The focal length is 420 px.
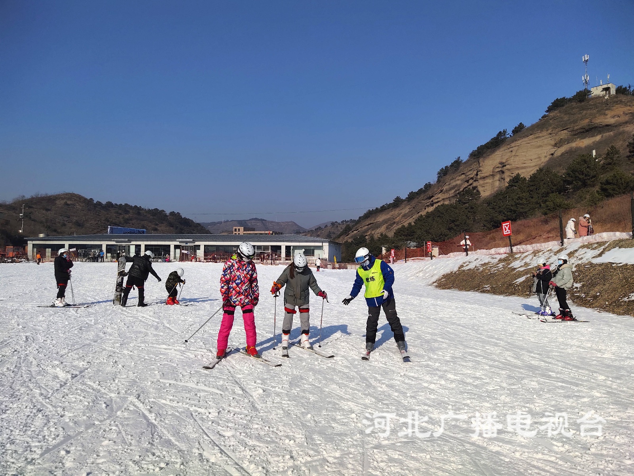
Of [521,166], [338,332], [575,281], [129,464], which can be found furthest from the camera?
[521,166]

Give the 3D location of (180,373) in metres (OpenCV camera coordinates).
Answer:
(-1.91, 1.91, 5.94)

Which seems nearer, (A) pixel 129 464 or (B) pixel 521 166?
(A) pixel 129 464

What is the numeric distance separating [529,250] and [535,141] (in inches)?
2576

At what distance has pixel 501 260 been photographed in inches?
865

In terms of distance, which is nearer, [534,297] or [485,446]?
[485,446]

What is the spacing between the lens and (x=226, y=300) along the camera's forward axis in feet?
22.0

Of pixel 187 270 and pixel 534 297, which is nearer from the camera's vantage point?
pixel 534 297

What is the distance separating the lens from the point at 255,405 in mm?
4773

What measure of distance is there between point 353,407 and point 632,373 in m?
4.44

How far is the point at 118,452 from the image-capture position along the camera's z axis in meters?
3.61

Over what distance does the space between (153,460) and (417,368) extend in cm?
419

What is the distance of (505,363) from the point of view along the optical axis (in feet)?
22.4

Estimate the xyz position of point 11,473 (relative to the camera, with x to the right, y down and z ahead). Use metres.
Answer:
(-2.35, 1.81, 3.26)

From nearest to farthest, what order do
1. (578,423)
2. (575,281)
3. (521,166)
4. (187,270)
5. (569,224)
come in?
(578,423)
(575,281)
(569,224)
(187,270)
(521,166)

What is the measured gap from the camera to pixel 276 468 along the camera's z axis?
3412 mm

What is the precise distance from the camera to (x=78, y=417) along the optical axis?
4312 mm

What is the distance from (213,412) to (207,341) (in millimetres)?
3817

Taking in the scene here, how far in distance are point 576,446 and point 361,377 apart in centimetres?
276

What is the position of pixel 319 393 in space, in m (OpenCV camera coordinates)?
(0.03, 1.92, 5.24)

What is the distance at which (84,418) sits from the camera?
4293 mm

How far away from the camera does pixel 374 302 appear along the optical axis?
7.10 m

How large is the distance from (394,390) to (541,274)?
331 inches
